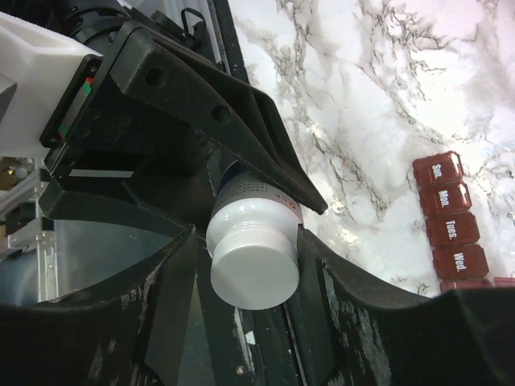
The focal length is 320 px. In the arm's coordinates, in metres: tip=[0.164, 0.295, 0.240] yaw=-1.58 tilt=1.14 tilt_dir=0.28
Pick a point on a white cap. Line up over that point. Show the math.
White cap: pixel (253, 273)
Spot straight below the gripper: (364, 245)
Offset right in the image ≈ 0.009 m (as if seen from straight overhead; perspective puts the point's pixel left of the landing spot)
Offset up in the image ≈ -0.017 m
Image right, in the arm's axes = (cos(yaw), sin(yaw)) = (cos(-1.58), sin(-1.58)) = (-0.009, -1.000)
Image up, in the arm's axes = (-sin(yaw), cos(yaw)) = (1.000, -0.009)
Move = offset right × image right + offset up × image up = 0.009 × (-0.009, -1.000) + (-0.017) × (1.000, -0.009) = (-0.017, -0.009) m
Target = tip + move = (0.164, 0.295) + (-0.017, -0.009) = (0.147, 0.286) m
Length of the move = √((-0.017)² + (-0.009)²) = 0.019 m
Lined up before moving (within 0.02 m)? 0.019 < 0.02, so yes
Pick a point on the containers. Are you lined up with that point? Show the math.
Containers: pixel (451, 225)
Spot straight below the gripper: (364, 245)
Offset right in the image ≈ 0.084 m
Offset up in the image ≈ 0.015 m
Image right, in the arm's axes = (cos(yaw), sin(yaw)) = (cos(-1.58), sin(-1.58)) = (-0.009, -1.000)
Image up, in the arm's axes = (-sin(yaw), cos(yaw)) = (1.000, -0.009)
Move = offset right × image right + offset up × image up = 0.084 × (-0.009, -1.000) + 0.015 × (1.000, -0.009) = (0.014, -0.084) m
Target = tip + move = (0.164, 0.295) + (0.014, -0.084) = (0.178, 0.211) m
Length of the move = √(0.014² + (-0.084)²) = 0.085 m
Lined up (within 0.02 m)? 0.085 ≥ 0.02, so no
